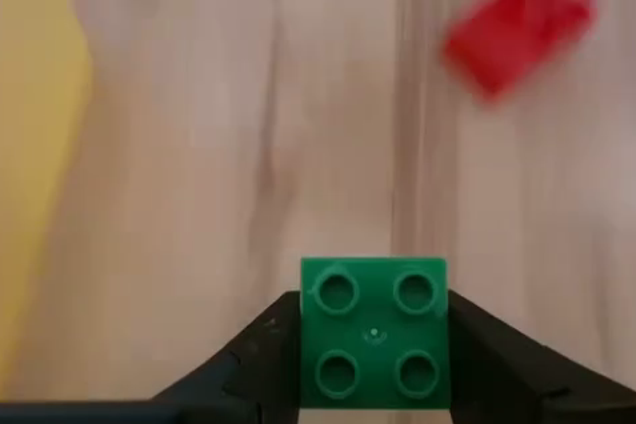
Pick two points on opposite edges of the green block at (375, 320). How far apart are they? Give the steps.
True size ≈ 3.1 cm
Edge pixels: (375, 258), (375, 407)
Size in the image = 407 - 258 = 149 px
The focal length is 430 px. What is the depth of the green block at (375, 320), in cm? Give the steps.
Distance = focal length × true size / size in the image = 430 × 3.1 / 149 = 8.9 cm
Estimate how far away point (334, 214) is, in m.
0.143
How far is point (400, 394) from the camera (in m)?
0.087
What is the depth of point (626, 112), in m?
0.159
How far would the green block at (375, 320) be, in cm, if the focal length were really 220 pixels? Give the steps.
Distance = focal length × true size / size in the image = 220 × 3.1 / 149 = 4.6 cm
